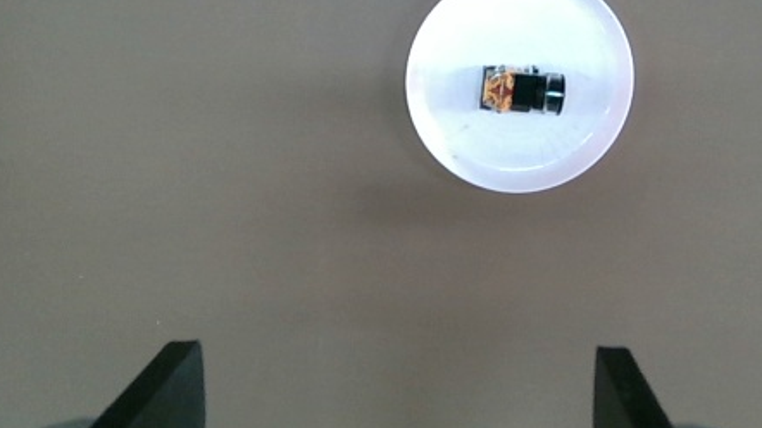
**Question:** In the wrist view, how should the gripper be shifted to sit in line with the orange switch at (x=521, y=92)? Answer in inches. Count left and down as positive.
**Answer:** [-2.8, -1.5]

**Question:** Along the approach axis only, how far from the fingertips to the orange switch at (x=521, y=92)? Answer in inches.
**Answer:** 14.8

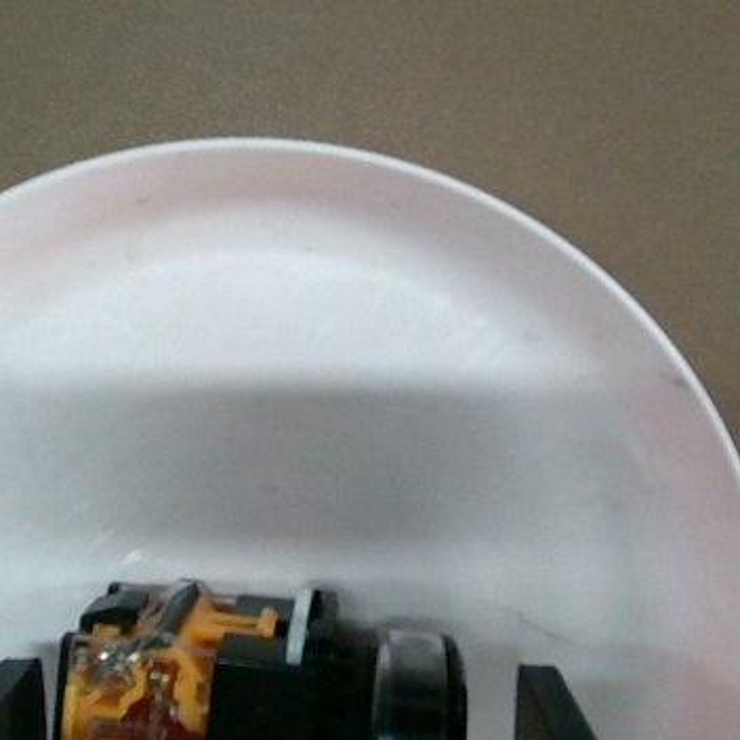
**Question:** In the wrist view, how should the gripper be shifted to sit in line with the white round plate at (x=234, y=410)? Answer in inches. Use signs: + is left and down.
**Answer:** [0.4, -2.2]

